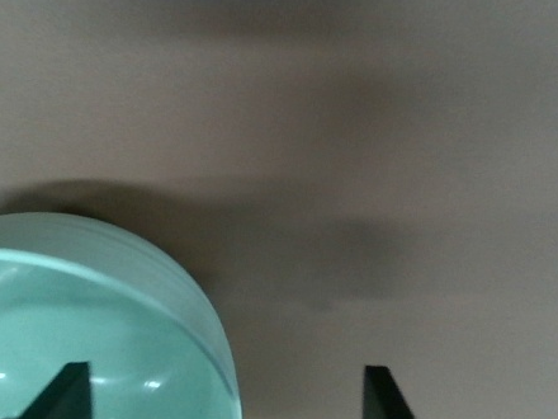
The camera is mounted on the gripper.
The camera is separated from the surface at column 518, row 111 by 17.1 cm.
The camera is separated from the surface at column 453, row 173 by 18.2 cm.
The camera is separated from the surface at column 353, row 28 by 15.6 cm.
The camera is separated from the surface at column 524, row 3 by 15.3 cm.
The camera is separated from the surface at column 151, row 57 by 15.9 cm.
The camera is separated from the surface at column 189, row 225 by 19.2 cm.
